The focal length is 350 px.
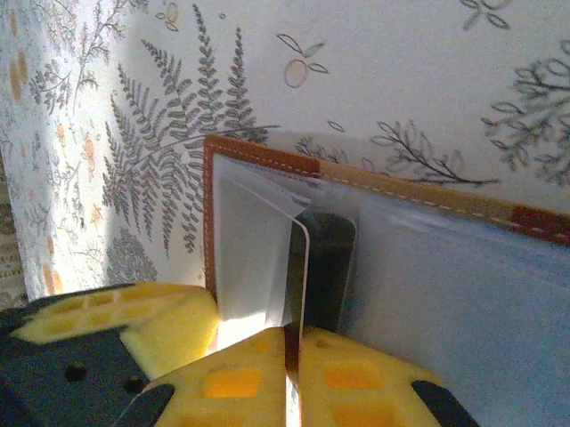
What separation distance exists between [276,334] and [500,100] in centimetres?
7.1

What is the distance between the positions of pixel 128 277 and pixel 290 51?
0.172 metres

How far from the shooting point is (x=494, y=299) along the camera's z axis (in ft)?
0.223

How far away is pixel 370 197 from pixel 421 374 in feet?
0.133

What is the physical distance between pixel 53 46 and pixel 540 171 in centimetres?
29.7

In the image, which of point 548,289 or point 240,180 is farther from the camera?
point 240,180

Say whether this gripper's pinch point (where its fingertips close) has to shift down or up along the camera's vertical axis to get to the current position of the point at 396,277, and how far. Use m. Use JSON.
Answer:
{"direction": "up", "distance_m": 0.020}

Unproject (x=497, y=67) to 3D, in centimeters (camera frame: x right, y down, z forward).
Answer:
(4.1, -2.9, 6.8)

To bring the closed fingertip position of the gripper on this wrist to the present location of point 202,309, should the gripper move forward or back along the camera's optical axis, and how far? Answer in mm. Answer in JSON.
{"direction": "forward", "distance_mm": 41}

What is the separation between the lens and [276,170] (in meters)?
0.108

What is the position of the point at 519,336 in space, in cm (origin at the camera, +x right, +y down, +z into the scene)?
(4.5, 2.4, 6.6)

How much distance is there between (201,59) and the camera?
0.429 feet

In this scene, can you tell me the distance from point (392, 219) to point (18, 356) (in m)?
0.111

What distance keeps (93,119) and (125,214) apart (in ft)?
0.215

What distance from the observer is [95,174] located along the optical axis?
22.5 centimetres

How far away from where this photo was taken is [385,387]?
0.063 meters

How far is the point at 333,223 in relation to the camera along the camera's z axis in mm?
89

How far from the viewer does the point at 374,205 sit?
8.5cm

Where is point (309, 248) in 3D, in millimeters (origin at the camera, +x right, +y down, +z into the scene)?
(5, 9, 85)

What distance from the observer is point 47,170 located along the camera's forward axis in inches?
11.94

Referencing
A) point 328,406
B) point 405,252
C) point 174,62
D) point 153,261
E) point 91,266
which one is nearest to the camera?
point 328,406

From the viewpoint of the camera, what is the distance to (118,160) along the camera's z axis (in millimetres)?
197

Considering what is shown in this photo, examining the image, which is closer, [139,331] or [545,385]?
[545,385]

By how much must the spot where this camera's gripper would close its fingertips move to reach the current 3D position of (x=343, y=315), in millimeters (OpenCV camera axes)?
(14, -7, 4)

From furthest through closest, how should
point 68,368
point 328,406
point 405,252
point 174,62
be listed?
point 174,62, point 68,368, point 405,252, point 328,406

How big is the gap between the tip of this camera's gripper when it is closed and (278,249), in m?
0.031

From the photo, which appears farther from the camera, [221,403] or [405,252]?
[405,252]
